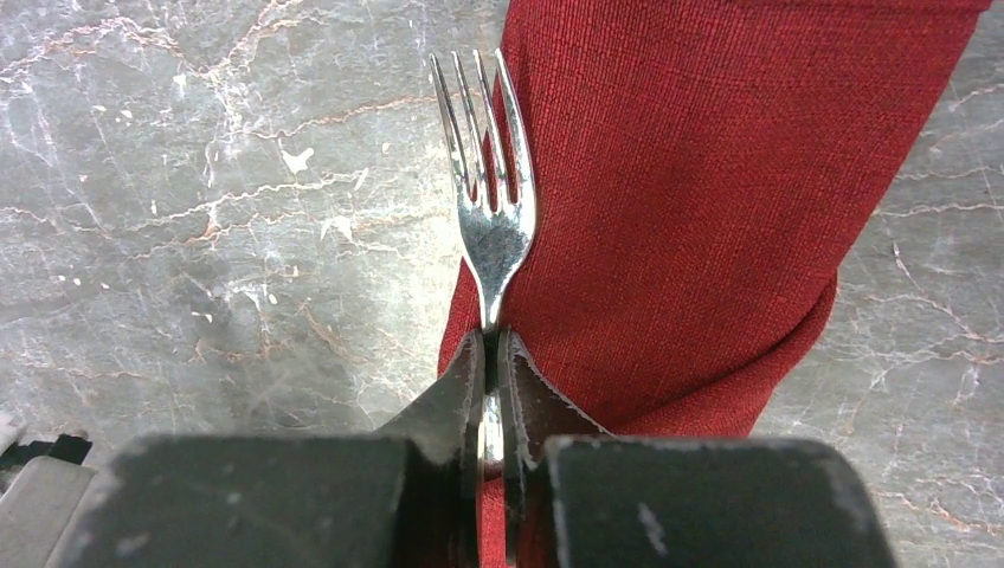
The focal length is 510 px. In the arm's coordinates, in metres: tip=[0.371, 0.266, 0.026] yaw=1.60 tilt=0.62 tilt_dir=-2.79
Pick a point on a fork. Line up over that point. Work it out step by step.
Fork: pixel (488, 201)
Going straight down, the gripper lands at: (505, 322)
Offset right in the picture: about -0.002 m
Offset up in the picture: about 0.040 m
Picture right, in the arm's axes = (cos(yaw), sin(yaw)) = (cos(1.60), sin(1.60)) = (-0.029, 1.000)
Picture up, in the arm's axes = (-sin(yaw), cos(yaw)) = (-1.000, -0.029)
Move = offset right * picture right + offset up * picture up = -0.002 * (-0.029, 1.000) + 0.040 * (-1.000, -0.029) = (-0.040, -0.003) m
Target = tip + move = (0.371, 0.266) + (-0.040, -0.003) = (0.331, 0.263) m
Distance to move = sqrt((-0.040)^2 + (-0.003)^2) = 0.040 m
Lined up before the move (within 0.02 m)? 0.040 >= 0.02, so no
